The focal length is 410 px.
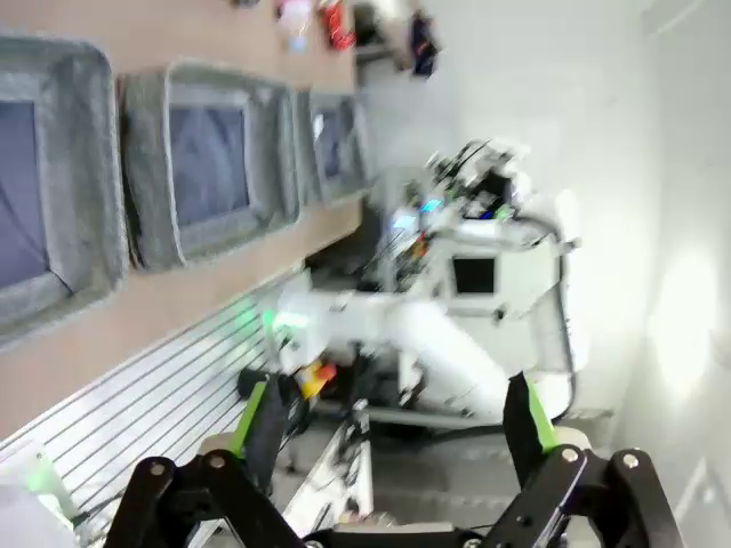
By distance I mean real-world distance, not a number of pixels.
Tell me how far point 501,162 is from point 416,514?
2.81 m

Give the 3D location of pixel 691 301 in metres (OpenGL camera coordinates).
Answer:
(2.089, -0.140, -2.112)

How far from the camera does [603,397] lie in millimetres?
3390

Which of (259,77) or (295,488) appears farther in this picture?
(295,488)

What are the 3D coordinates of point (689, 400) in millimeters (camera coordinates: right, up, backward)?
(1993, -749, -1956)

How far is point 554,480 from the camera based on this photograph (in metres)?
0.08

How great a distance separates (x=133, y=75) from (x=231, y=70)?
121 mm

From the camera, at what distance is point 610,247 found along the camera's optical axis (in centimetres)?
307.8

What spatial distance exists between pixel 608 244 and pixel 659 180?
72.3 centimetres

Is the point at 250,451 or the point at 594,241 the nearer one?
the point at 250,451

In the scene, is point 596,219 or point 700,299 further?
point 596,219

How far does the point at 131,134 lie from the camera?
361mm

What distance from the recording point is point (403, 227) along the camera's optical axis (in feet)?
6.63

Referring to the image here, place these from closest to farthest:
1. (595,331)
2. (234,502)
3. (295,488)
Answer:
(234,502), (295,488), (595,331)

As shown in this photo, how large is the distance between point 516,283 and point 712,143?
6.479 ft

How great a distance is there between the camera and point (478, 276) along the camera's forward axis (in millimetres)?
2833

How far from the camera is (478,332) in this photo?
11.278 ft

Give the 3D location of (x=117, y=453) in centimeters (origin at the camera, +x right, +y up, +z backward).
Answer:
(-40.0, -27.3, -52.5)

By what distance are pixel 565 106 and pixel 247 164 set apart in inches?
124.75

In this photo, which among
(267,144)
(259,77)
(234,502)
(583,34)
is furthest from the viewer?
(583,34)

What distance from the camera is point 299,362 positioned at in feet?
3.36

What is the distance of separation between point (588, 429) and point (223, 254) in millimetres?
3860

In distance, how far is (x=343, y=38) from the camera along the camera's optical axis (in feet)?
2.71
